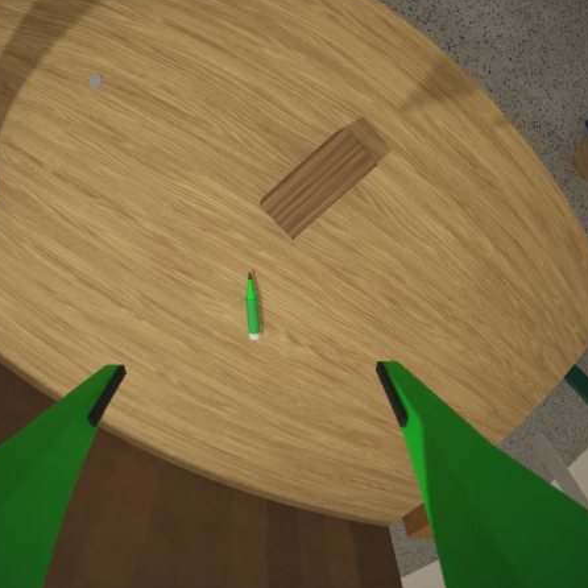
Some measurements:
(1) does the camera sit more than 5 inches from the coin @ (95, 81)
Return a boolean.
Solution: True
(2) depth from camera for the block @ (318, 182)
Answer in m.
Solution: Around 0.337 metres
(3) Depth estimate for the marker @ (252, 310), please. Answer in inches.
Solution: Around 17.0 inches
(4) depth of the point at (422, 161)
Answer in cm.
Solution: Around 37.9 centimetres
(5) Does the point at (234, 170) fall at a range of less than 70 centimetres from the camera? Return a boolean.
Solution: True
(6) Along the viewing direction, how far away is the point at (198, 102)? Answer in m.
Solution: Around 0.333 metres
